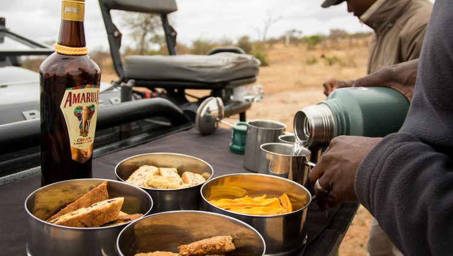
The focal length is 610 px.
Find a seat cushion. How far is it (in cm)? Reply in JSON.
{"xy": [192, 67], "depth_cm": 197.4}
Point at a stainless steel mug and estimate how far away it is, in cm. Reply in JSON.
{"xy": [285, 162], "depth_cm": 107.2}
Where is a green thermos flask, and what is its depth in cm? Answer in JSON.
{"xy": [351, 115], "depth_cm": 108.0}
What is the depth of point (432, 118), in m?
0.81
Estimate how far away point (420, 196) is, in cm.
76.3
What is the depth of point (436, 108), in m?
0.80
